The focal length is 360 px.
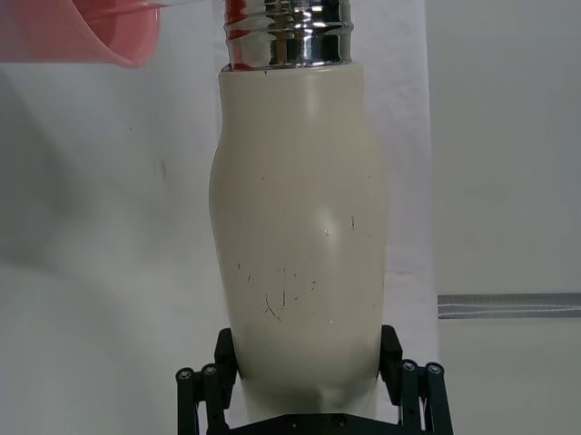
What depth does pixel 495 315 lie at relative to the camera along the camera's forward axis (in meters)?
0.751

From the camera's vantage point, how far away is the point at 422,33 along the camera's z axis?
529 millimetres

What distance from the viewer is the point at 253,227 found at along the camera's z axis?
0.117 meters

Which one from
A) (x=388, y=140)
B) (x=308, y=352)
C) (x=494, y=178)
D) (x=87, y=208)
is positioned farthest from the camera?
(x=494, y=178)

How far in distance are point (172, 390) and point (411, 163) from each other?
1.400 feet

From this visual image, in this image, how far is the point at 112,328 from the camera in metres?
0.243

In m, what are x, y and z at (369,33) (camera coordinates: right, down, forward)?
(0.114, -0.285, 0.531)

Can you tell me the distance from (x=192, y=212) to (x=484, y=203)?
61.1cm

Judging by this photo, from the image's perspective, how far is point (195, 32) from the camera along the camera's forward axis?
1.403 feet

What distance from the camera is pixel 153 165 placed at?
313mm

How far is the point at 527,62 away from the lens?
2.224 ft

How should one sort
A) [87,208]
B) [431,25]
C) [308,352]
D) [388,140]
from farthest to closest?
[431,25] > [388,140] > [87,208] > [308,352]

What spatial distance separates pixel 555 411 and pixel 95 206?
0.949 metres

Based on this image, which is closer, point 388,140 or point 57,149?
point 57,149

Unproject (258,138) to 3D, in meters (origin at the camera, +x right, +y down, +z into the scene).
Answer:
(-0.011, -0.026, 0.108)

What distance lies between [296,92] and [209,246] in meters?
0.365

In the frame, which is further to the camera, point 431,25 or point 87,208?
point 431,25

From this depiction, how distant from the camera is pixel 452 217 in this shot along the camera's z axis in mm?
740

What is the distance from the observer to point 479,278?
74.9 centimetres

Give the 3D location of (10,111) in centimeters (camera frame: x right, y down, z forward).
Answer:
(-13.8, -5.5, 17.2)

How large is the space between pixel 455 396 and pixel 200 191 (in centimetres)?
69.8

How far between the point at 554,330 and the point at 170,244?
2.644ft

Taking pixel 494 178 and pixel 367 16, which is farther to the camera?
pixel 494 178
